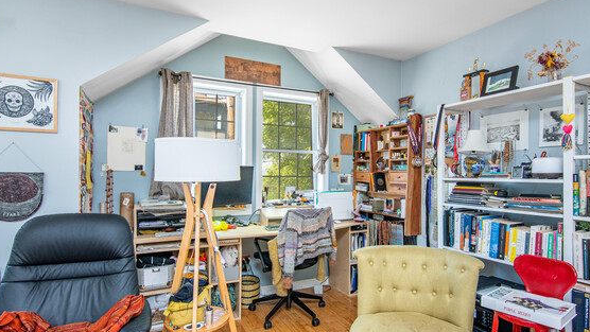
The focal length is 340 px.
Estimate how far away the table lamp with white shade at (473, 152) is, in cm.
271.3
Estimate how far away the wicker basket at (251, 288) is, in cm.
336.5
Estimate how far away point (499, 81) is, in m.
2.660
